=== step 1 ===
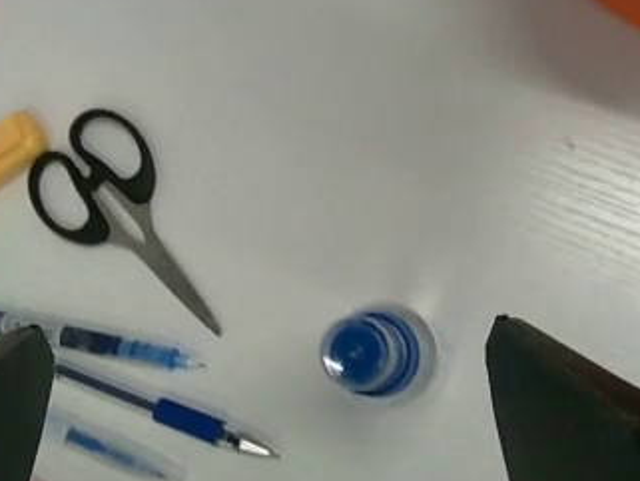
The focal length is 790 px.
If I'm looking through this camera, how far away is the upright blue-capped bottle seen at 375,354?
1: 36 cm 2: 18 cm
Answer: 2
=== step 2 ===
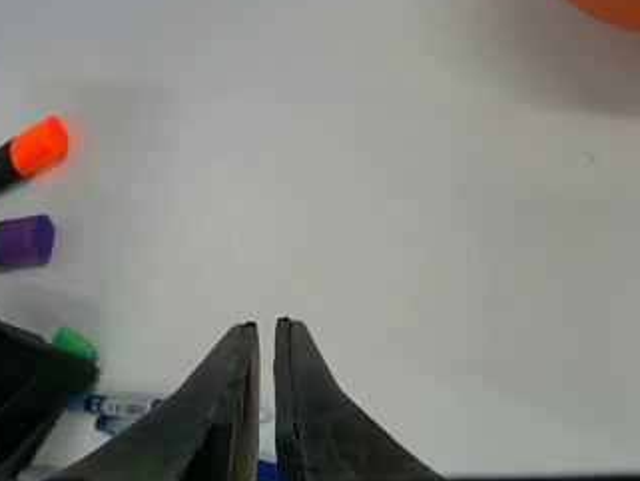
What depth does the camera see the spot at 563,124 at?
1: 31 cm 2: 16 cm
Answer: 1
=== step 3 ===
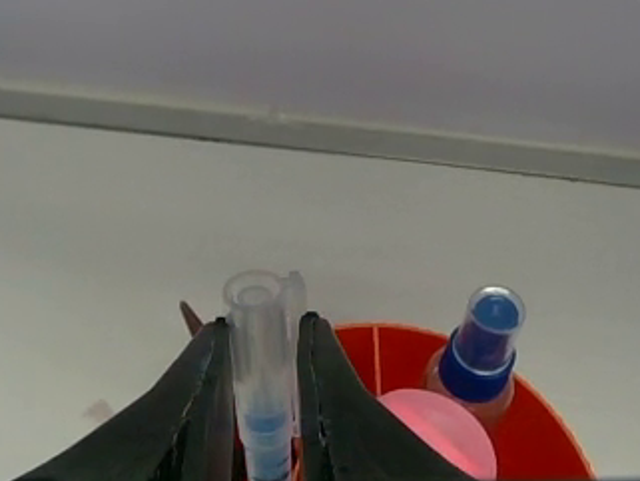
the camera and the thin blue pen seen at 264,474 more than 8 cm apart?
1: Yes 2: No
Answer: 1
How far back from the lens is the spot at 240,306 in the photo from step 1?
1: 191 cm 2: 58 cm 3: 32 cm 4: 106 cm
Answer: 3
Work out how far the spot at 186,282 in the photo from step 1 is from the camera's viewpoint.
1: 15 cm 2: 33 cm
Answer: 2
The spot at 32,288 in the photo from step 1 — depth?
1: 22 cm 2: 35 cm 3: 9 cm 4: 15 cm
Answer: 2
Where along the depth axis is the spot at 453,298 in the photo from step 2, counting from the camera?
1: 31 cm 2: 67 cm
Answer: 1
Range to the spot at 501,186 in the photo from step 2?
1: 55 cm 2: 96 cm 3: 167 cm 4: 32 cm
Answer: 4
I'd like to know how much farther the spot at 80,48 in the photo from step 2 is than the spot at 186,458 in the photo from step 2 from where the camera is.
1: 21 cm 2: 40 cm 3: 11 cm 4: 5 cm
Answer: 2
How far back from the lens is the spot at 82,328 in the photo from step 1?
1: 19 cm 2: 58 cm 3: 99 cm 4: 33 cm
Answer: 4
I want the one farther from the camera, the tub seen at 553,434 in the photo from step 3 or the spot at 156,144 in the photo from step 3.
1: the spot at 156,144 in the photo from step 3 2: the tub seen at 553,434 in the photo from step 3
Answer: 1
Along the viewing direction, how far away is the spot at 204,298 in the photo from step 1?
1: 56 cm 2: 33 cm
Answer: 2
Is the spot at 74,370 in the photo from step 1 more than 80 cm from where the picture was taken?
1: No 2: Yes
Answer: 1
